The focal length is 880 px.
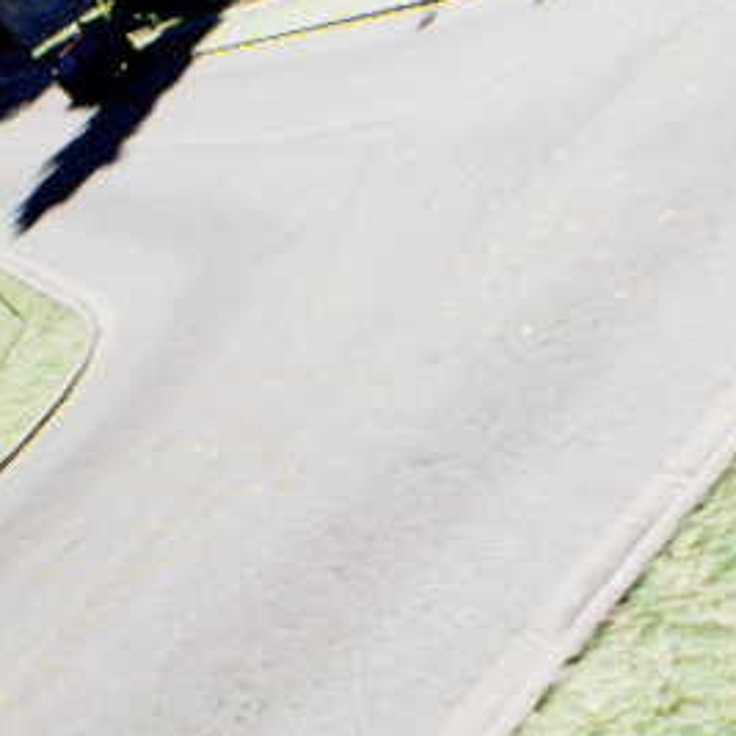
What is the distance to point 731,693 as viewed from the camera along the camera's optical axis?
397 cm

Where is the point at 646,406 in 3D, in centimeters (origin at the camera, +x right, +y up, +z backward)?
(197, -28, -599)

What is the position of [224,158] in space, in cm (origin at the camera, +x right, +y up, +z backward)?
(-257, 386, -1765)

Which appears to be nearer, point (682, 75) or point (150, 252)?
point (682, 75)

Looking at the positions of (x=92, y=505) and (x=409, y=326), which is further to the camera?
(x=92, y=505)

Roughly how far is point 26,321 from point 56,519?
23.2 ft

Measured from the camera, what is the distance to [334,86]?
17.1m

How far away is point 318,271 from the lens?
11.0 m

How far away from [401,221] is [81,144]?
2003 centimetres

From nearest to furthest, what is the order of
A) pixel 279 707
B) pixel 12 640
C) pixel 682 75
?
pixel 279 707 → pixel 12 640 → pixel 682 75

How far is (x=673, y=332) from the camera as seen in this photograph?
6418 mm

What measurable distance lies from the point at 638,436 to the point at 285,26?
2061cm

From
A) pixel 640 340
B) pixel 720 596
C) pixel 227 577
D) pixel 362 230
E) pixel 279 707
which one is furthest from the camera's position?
pixel 362 230

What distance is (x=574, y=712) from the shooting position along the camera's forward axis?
439cm

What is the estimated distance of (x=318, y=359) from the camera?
9.28 metres

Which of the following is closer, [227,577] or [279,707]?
[279,707]

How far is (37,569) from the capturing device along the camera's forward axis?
9325mm

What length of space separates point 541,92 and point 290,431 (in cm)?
576

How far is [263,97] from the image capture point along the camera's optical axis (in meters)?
19.7

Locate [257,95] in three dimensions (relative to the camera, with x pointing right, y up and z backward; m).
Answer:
(-2.21, 5.77, -20.20)

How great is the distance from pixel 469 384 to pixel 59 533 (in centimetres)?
492

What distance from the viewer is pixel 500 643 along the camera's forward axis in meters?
5.18

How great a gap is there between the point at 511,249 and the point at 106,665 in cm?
525
